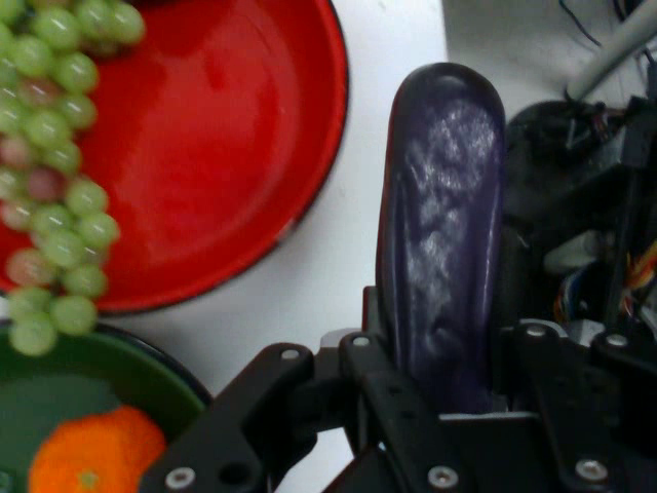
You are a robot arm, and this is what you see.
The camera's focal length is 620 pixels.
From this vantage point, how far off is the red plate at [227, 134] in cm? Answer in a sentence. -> The distance from the camera to the red plate at [227, 134] comes out to 34.6 cm.
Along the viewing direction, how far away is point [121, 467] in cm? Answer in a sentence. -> From the viewpoint of this photo, point [121, 467] is 27.0 cm away.
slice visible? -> no
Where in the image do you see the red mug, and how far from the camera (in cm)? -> The camera can't see the red mug from here.
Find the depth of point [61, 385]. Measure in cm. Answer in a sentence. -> As far as I can tell, point [61, 385] is 31.7 cm from the camera.
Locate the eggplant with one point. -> [442, 226]
